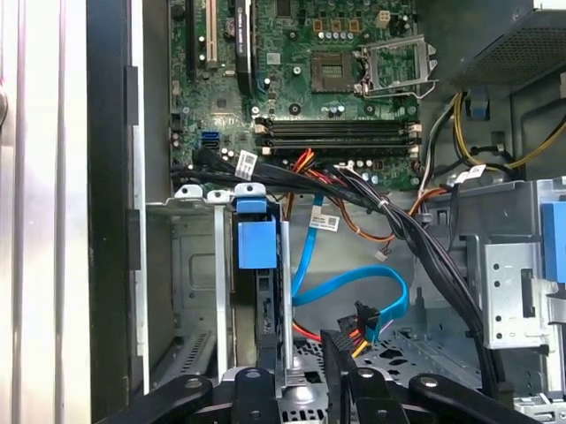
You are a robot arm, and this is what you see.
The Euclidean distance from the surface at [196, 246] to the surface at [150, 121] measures 5.1 in.
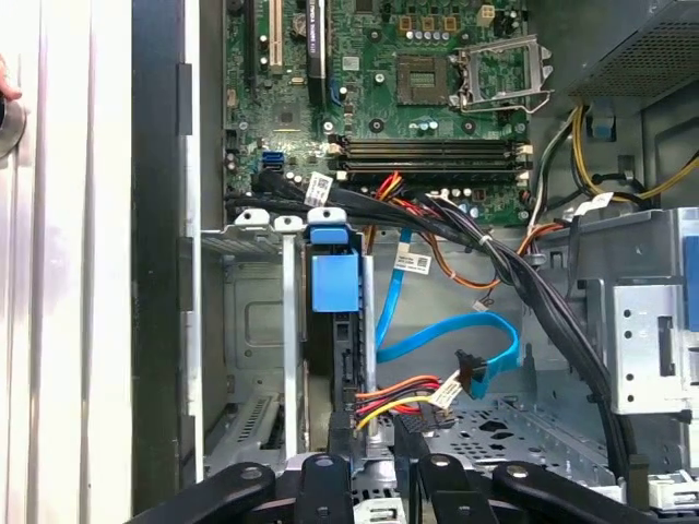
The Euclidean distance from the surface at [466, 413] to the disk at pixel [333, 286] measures 8.1 in.
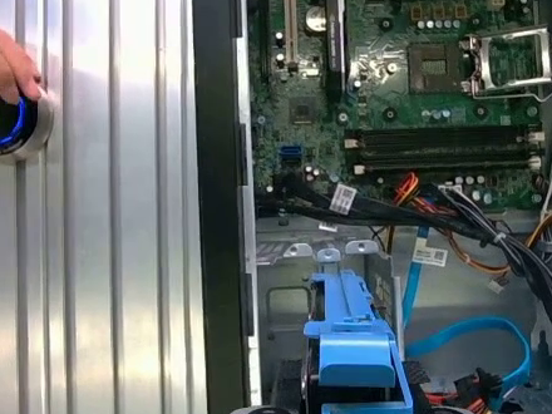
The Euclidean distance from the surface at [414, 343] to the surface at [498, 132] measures 7.4 in.
